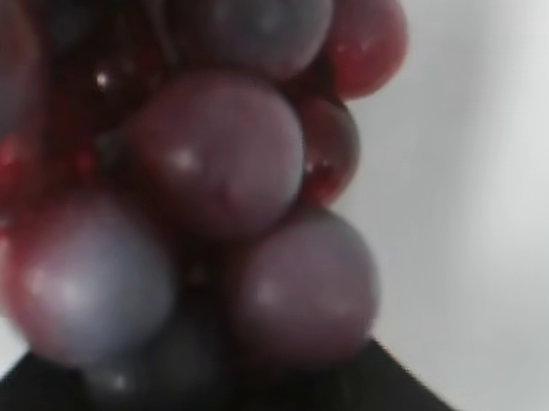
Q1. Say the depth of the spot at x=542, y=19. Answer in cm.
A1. I'd estimate 13.5 cm.

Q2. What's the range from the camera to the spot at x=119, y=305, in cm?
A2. It's roughly 8.1 cm from the lens.

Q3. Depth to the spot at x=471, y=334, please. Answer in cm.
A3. The camera is 15.7 cm from the spot at x=471, y=334.

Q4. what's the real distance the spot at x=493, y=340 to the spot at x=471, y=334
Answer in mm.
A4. About 5 mm.

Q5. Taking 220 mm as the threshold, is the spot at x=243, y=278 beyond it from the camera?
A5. No.

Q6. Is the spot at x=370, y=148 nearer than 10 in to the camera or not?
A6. Yes.

